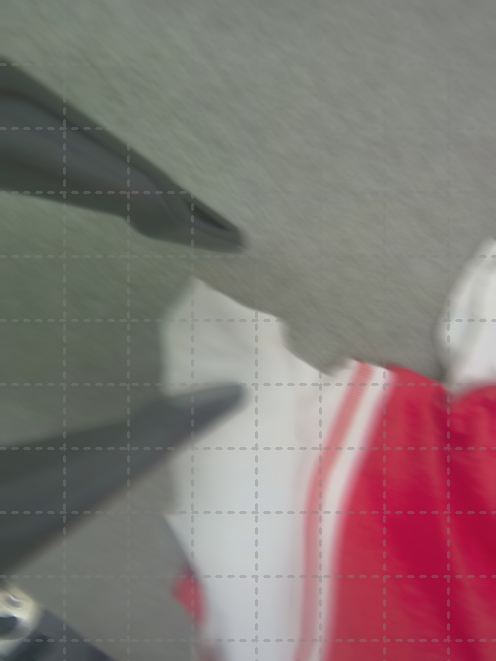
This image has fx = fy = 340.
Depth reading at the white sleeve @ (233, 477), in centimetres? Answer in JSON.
{"value_cm": 10.1}
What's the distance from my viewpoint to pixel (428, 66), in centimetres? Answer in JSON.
{"value_cm": 14.0}
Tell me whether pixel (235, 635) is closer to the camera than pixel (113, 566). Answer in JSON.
{"value": true}
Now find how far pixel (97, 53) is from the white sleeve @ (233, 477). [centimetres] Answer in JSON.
{"value_cm": 15.1}
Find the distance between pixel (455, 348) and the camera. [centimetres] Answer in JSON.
{"value_cm": 14.0}
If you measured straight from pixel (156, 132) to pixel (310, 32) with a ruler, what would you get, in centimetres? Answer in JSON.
{"value_cm": 7.5}
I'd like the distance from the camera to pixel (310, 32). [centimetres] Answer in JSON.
{"value_cm": 12.9}
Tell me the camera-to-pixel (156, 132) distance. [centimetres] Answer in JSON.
{"value_cm": 12.1}
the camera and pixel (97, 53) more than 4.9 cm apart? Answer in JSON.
{"value": true}
